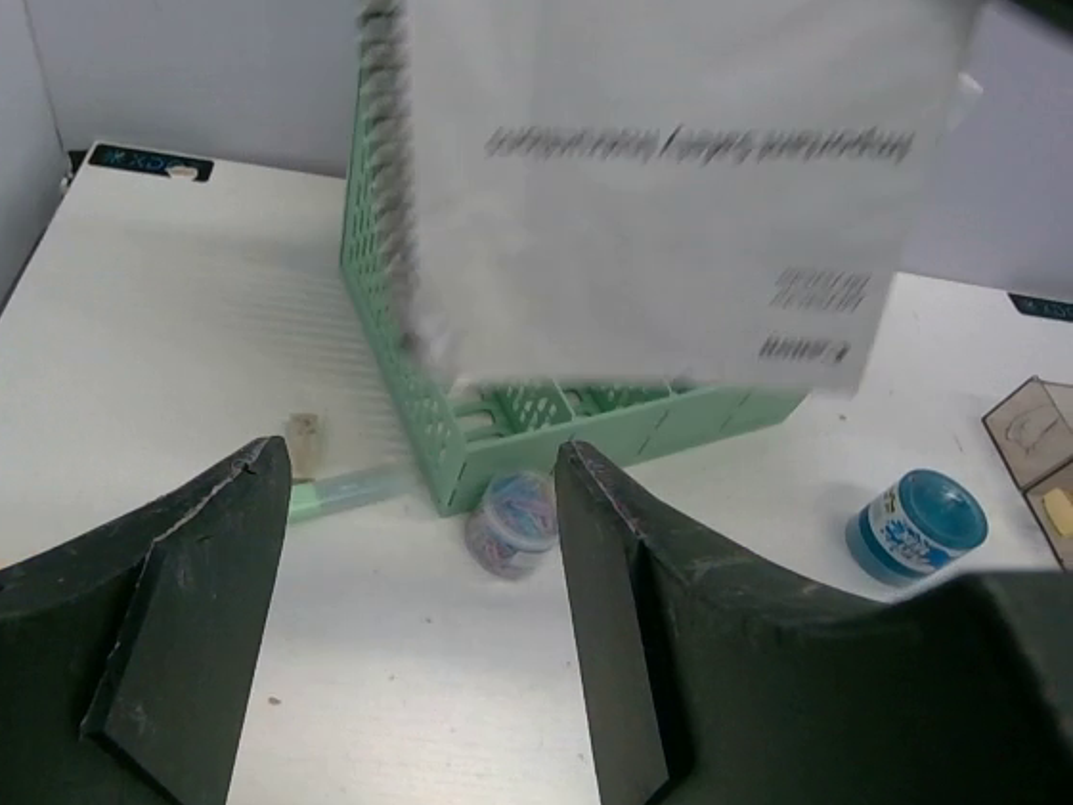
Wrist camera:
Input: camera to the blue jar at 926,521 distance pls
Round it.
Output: About 0.52 metres.
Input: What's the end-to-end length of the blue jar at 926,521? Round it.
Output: About 0.09 metres.
